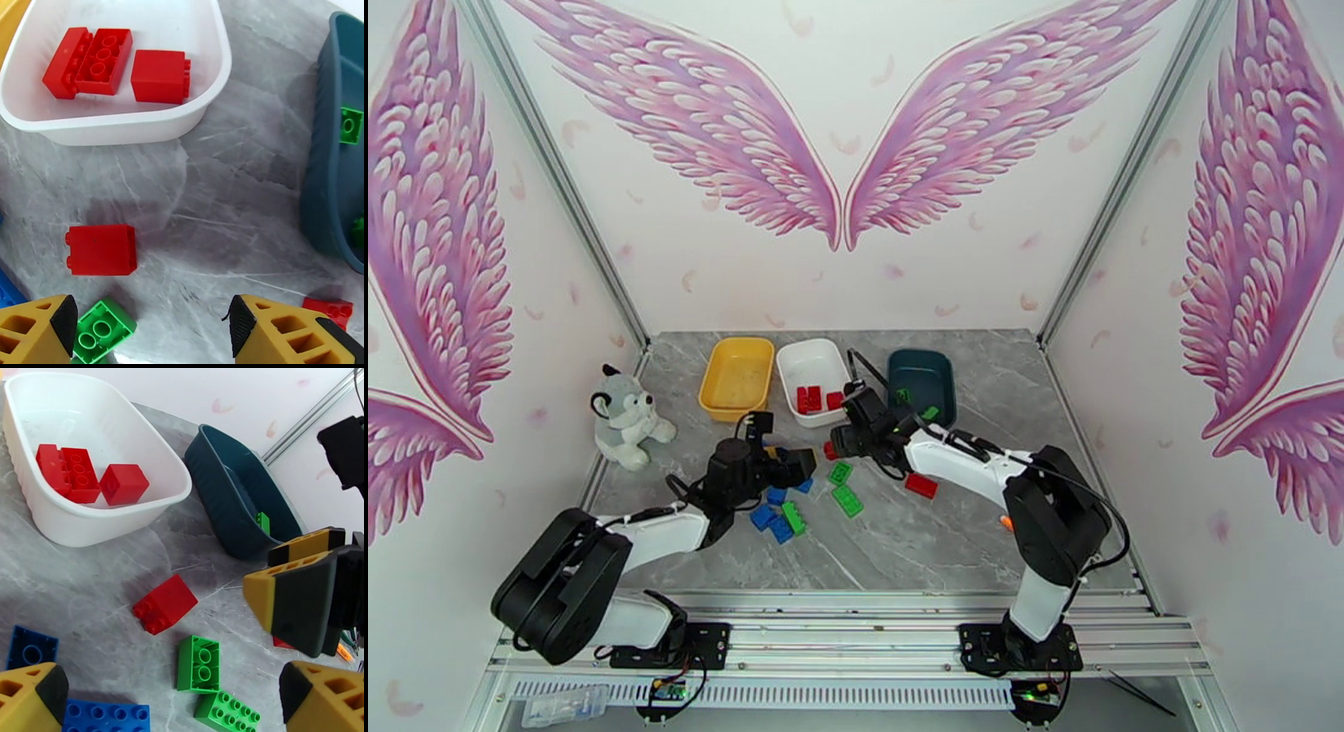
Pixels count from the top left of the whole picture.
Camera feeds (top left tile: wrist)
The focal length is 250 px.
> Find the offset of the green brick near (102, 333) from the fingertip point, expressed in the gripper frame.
3.5 centimeters to the left, 7.5 centimeters down, 2.7 centimeters forward
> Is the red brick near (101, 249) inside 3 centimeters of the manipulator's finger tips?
No
